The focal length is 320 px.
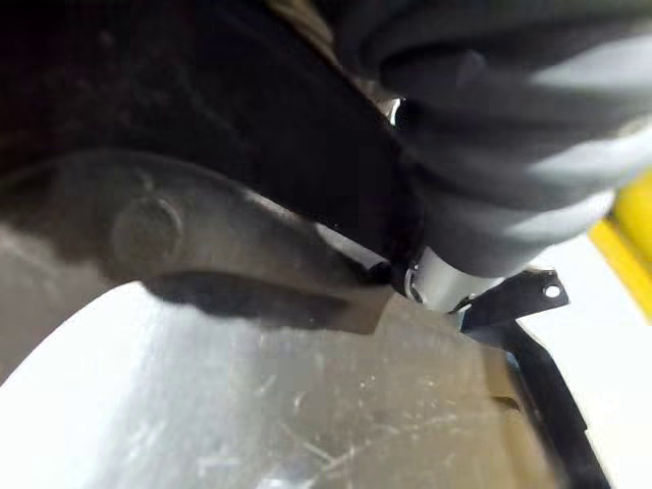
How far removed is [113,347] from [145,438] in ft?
0.079

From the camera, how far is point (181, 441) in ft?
0.269

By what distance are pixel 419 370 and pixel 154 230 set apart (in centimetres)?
10.8

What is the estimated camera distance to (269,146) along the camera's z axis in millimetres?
108

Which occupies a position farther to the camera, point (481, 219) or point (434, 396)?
point (434, 396)

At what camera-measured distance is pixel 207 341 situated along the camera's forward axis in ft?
0.298

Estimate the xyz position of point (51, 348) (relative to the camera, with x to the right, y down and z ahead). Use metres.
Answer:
(-0.066, 0.020, 0.075)

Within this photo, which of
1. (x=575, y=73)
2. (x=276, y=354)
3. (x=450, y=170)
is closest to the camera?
(x=575, y=73)

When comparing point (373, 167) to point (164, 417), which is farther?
point (373, 167)

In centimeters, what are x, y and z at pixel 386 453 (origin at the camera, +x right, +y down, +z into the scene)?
(1.9, 6.7, 11.2)

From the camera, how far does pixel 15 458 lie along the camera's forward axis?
7.3 centimetres

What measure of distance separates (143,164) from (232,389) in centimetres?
7.0

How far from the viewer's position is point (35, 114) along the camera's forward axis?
9.1 centimetres

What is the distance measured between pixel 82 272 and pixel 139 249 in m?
0.014

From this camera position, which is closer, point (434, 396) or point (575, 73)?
point (575, 73)

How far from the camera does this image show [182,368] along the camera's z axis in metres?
0.086

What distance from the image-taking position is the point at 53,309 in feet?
0.253

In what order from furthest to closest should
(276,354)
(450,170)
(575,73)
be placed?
1. (276,354)
2. (450,170)
3. (575,73)

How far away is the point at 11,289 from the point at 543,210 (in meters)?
0.119

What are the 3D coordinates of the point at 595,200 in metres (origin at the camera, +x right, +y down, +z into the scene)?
(0.052, -0.012, 0.064)

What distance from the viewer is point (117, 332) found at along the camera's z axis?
0.082 metres

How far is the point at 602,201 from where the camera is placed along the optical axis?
0.064 meters
